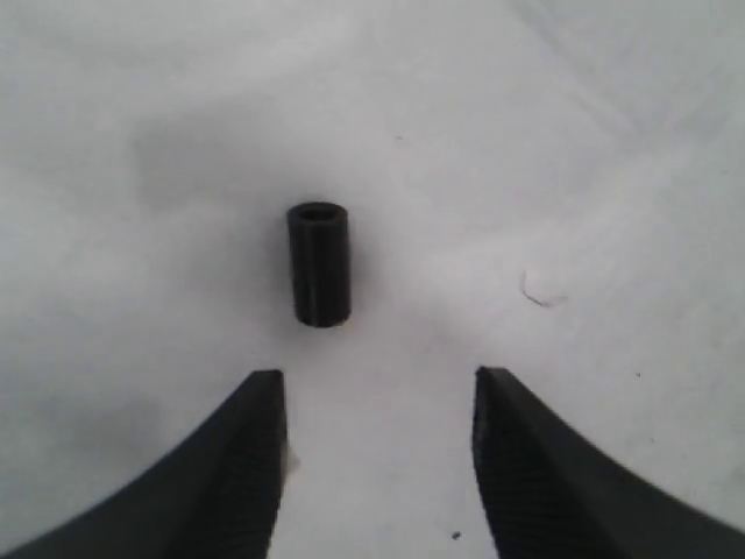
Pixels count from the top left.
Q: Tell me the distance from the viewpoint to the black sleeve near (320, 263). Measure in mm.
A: 171 millimeters, roughly.
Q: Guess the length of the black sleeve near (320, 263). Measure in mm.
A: Estimated 40 millimeters.
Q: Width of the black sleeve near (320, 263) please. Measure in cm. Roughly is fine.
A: My estimate is 2 centimeters.
